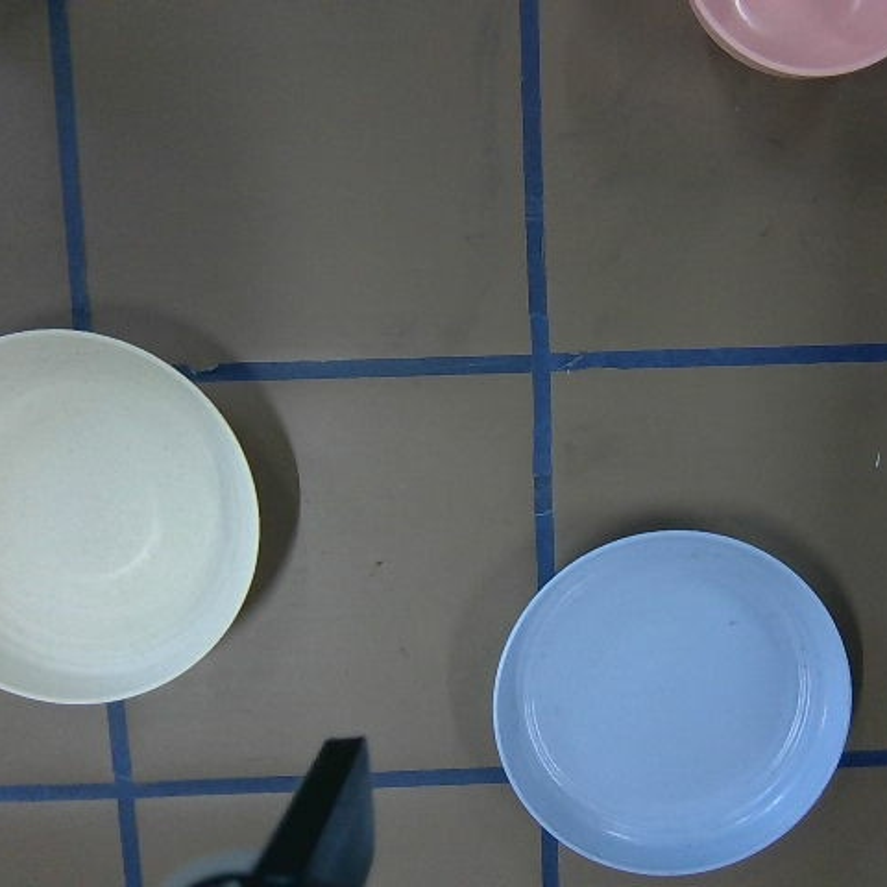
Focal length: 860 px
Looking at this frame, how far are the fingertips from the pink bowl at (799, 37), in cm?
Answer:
41.2 cm
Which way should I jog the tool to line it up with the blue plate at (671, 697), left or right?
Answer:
right
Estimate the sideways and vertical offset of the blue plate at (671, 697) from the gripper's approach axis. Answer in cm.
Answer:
5.1 cm to the right; 12.7 cm down
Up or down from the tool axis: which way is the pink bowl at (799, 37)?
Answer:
up
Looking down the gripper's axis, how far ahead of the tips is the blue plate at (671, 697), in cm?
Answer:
32.9 cm
